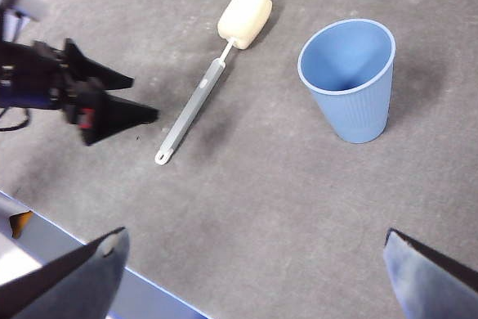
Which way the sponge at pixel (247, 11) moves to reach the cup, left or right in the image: right.
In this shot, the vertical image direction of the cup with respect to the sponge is down.
